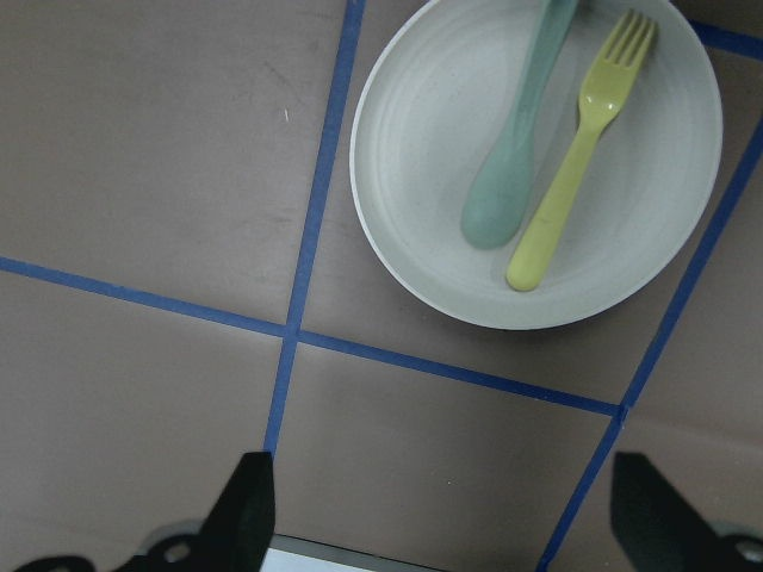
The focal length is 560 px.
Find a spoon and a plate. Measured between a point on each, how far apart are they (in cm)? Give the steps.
Spoon: at (496, 201), depth ~ 33.4 cm
Plate: at (441, 86), depth ~ 31.9 cm
Difference in the image plane ~ 7.2 cm
Depth difference = 33.4 - 31.9 = 1.5 cm
Distance = sqrt(difference in the image plane**2 + depth difference**2) = sqrt(7.2**2 + 1.5**2) = 7.4 cm
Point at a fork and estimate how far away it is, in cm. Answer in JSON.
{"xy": [605, 89], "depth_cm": 30.3}
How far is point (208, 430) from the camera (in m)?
0.428
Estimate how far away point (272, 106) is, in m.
0.329
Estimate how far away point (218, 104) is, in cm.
32.9
